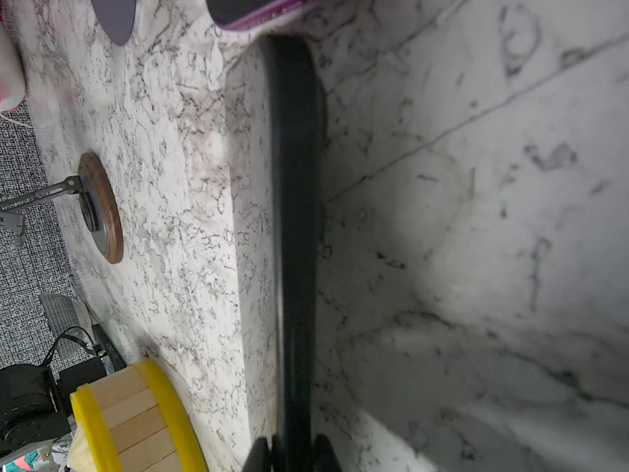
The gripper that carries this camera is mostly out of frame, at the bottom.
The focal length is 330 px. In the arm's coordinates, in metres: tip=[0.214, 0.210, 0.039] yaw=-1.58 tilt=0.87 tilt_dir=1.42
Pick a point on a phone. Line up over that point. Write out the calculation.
Phone: at (243, 5)
Where the gripper would land: (346, 407)
Gap right in the image ≈ -0.035 m
Gap up in the image ≈ 0.111 m
Image right, in the arm's axes = (cos(yaw), sin(yaw)) = (cos(-1.58), sin(-1.58)) = (-0.009, -1.000)
Image up, in the arm's axes = (-sin(yaw), cos(yaw)) = (1.000, -0.009)
Move = gap right × image right + gap up × image up = -0.035 × (-0.009, -1.000) + 0.111 × (1.000, -0.009) = (0.111, 0.034) m
New position = tip + move = (0.214, 0.210) + (0.111, 0.034) = (0.325, 0.244) m
Distance to move = √(0.111² + 0.034²) = 0.116 m
Already lined up (within 0.02 m)? 0.116 ≥ 0.02, so no
